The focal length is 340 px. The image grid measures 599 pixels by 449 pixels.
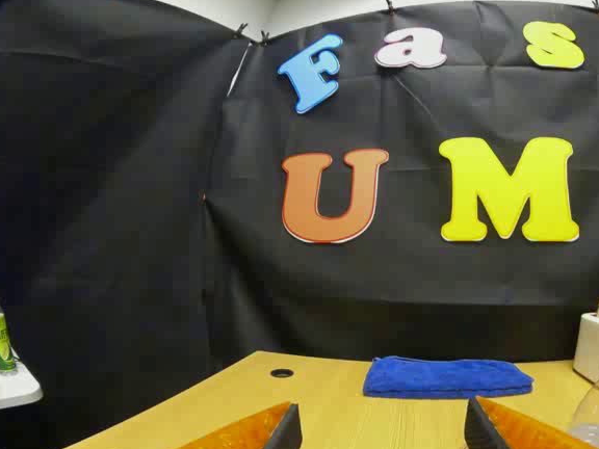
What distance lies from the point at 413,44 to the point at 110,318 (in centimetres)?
127.5

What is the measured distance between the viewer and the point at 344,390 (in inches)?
22.08

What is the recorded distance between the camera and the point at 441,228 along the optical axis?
732 millimetres

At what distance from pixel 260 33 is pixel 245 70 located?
0.33 meters

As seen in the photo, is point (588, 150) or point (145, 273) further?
point (145, 273)

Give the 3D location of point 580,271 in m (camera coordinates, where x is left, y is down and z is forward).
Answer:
(-0.622, 0.103, 0.540)

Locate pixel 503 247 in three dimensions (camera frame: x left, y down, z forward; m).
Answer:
(-0.460, 0.051, 0.649)

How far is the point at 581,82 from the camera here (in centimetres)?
59.4

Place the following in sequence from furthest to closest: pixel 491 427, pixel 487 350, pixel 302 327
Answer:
pixel 302 327, pixel 487 350, pixel 491 427

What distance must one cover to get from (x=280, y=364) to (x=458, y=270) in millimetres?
494

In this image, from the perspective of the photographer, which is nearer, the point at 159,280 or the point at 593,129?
the point at 593,129

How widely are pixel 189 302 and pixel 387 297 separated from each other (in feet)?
1.95

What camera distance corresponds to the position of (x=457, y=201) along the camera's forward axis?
0.72m

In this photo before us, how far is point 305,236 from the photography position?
0.89 m

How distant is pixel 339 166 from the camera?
2.966 feet

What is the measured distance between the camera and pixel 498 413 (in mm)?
96

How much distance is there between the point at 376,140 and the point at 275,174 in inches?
12.46

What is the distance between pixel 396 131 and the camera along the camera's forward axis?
0.85 metres

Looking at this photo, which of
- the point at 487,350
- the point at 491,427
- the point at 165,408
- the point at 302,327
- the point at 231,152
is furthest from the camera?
the point at 231,152

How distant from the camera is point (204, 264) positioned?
100.9cm

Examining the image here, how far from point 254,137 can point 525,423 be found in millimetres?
1071

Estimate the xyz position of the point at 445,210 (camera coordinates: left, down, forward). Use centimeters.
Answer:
(-34.4, -4.4, 73.7)

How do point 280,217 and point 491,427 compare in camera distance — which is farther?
point 280,217
